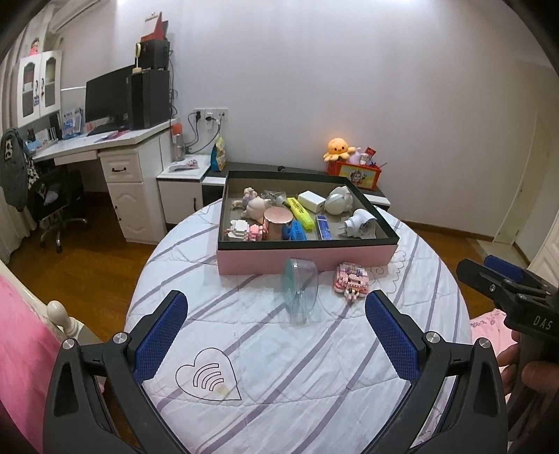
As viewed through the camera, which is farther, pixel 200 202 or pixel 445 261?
pixel 445 261

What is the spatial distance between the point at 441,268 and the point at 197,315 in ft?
1.45

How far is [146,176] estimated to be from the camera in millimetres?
1037

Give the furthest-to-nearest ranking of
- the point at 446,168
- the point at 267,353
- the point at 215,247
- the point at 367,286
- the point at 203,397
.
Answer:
1. the point at 446,168
2. the point at 215,247
3. the point at 367,286
4. the point at 267,353
5. the point at 203,397

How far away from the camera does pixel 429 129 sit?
4.046 ft

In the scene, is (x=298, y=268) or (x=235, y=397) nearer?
(x=235, y=397)

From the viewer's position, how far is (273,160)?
1480 mm

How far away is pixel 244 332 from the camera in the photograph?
0.734 ft

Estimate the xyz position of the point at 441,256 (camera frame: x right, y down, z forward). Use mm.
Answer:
(1504, 241, 1497)

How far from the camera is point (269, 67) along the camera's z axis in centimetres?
108.9

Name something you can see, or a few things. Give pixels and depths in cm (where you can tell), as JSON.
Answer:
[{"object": "clear plastic case", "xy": [300, 292]}, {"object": "pink box", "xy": [304, 256]}, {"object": "round counter", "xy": [265, 380], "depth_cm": 18.0}, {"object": "pink brick-built toy", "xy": [350, 278], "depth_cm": 28.0}]

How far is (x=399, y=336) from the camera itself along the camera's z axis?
0.07 meters

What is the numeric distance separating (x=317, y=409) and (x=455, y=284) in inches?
13.80

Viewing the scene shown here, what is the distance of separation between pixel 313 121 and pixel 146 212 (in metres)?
1.22

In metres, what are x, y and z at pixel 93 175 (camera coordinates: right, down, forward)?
(-1.767, -0.529, 1.491)

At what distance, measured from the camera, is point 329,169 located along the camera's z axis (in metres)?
1.42

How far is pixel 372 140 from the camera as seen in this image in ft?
4.44

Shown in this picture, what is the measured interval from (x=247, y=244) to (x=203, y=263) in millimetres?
84
